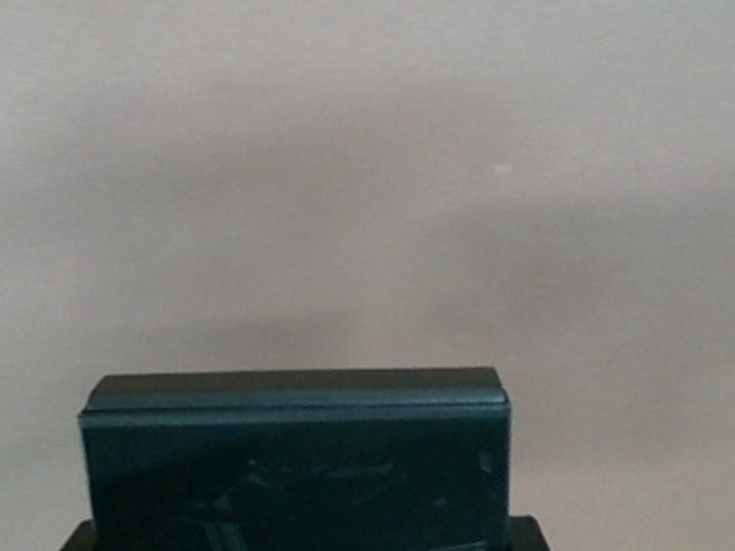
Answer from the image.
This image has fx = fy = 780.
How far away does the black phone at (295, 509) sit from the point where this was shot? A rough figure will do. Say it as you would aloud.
one hundred thirty-four millimetres

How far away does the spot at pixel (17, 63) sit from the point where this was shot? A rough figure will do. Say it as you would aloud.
two hundred twelve millimetres

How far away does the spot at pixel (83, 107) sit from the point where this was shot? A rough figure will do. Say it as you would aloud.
two hundred sixteen millimetres

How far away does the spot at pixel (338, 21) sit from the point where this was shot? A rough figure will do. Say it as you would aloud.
two hundred seven millimetres

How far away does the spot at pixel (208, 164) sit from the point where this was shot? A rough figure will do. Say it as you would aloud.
two hundred twenty-one millimetres

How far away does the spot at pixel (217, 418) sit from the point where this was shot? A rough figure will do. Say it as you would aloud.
one hundred thirty millimetres

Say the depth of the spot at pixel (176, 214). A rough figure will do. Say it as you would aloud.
two hundred twenty-six millimetres

